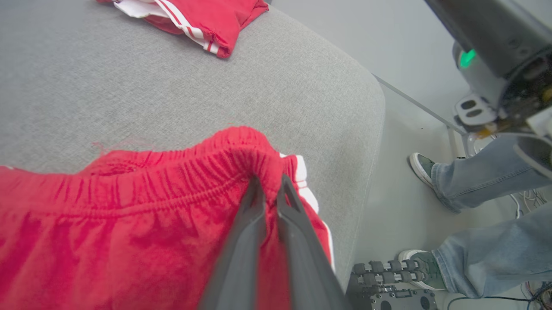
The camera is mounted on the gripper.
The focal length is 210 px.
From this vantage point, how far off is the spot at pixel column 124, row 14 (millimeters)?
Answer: The camera is 242 millimeters from the spot at pixel column 124, row 14.
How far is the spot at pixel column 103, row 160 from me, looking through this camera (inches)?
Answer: Close to 5.7 inches.
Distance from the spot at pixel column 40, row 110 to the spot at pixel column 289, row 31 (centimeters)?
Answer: approx 35.1 centimeters
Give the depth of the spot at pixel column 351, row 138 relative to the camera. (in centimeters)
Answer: The spot at pixel column 351, row 138 sits about 28.4 centimeters away.
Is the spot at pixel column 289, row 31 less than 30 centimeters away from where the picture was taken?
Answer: no
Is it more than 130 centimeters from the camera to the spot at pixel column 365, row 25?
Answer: no
